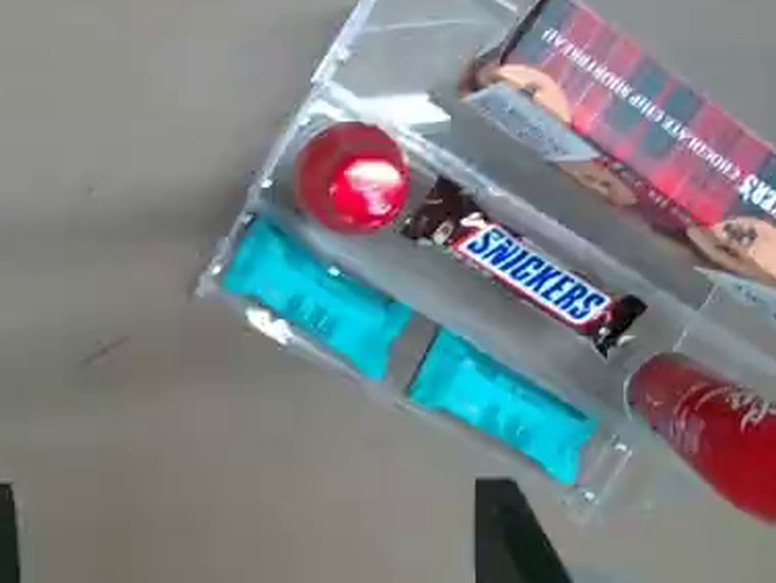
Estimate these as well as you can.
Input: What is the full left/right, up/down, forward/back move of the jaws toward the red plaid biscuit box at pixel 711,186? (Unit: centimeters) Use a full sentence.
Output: To land the fingertips on the red plaid biscuit box at pixel 711,186, translate the gripper 16.8 cm right, 4.5 cm up and 15.7 cm forward.
